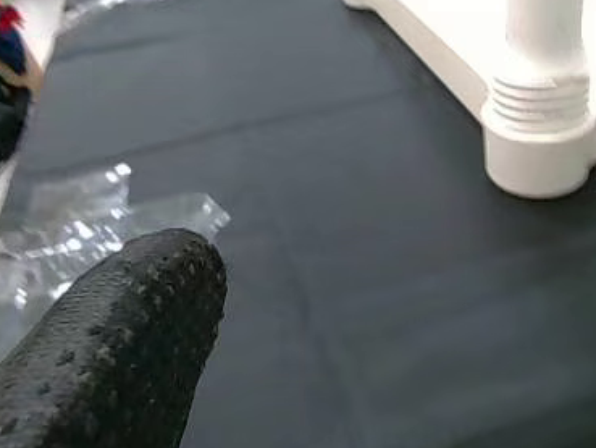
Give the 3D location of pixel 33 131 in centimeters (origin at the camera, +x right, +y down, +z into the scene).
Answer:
(-17.6, -6.2, 46.1)

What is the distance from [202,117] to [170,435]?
1.208 feet

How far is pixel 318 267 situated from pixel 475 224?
76 mm

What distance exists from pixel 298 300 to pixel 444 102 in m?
0.189

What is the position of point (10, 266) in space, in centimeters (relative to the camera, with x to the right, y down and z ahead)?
(-13.8, 2.0, 33.8)

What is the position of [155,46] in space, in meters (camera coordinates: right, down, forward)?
(-0.118, -0.149, 0.563)

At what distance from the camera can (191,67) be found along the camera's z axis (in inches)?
20.11

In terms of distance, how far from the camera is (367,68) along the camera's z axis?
1.514 feet

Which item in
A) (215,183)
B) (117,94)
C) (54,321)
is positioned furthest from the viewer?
(117,94)

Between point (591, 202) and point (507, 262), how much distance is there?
60mm

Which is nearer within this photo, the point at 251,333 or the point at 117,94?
the point at 251,333

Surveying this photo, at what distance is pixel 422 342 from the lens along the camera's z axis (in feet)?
0.819

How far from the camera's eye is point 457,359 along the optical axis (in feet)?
0.788

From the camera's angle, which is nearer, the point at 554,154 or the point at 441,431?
the point at 441,431

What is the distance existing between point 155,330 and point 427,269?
0.707 ft

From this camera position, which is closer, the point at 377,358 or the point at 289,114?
the point at 377,358

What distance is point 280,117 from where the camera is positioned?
420 mm

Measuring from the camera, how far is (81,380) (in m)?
0.067

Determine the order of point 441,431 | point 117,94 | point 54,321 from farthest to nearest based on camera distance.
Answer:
point 117,94, point 441,431, point 54,321

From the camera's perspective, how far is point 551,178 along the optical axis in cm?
29.7

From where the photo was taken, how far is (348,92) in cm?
43.5

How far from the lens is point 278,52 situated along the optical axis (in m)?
0.510

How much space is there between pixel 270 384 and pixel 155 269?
0.559ft
